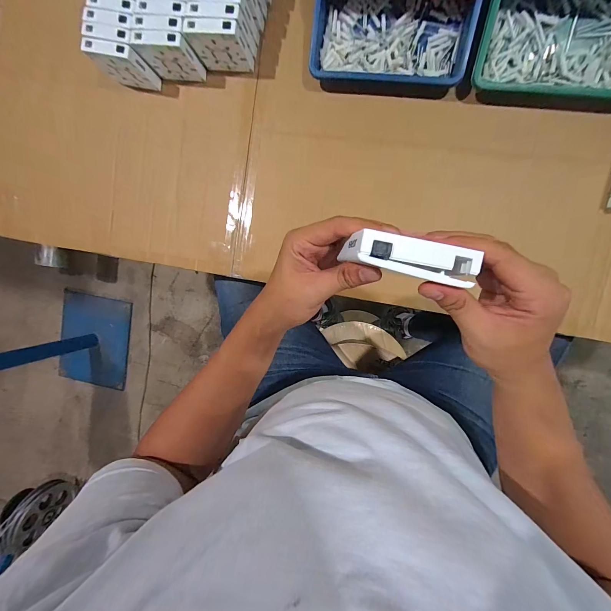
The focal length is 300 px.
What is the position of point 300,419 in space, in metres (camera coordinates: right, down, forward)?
(-0.005, 0.127, 0.330)

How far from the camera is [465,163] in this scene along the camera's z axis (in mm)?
508

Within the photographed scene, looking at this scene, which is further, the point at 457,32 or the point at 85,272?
the point at 85,272

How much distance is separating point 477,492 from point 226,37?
2.173 ft

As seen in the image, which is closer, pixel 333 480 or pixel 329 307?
pixel 333 480

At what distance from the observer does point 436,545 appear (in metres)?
0.194

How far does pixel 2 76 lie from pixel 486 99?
3.067 feet

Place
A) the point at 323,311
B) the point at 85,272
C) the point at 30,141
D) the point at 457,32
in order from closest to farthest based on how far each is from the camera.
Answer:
the point at 457,32
the point at 30,141
the point at 323,311
the point at 85,272

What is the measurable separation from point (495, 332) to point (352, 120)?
0.463 meters

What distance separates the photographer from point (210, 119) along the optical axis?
0.555 m

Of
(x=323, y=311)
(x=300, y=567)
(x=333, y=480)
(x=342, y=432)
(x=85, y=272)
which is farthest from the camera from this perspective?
(x=85, y=272)

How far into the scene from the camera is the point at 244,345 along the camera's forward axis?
31.1 centimetres

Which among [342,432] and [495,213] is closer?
[342,432]

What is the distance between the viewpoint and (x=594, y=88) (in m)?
0.423

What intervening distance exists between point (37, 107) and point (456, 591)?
95.3 centimetres

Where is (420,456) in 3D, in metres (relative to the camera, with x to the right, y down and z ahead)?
(0.105, 0.138, 0.269)

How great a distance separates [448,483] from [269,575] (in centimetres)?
16.1

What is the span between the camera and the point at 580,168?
46.1 cm

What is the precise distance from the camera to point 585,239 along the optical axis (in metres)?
0.472

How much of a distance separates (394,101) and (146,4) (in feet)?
1.389

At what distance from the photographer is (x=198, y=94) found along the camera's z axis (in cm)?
55.2

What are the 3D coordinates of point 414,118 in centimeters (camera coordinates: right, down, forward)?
(18.5, -32.0, 50.4)

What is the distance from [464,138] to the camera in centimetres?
49.3
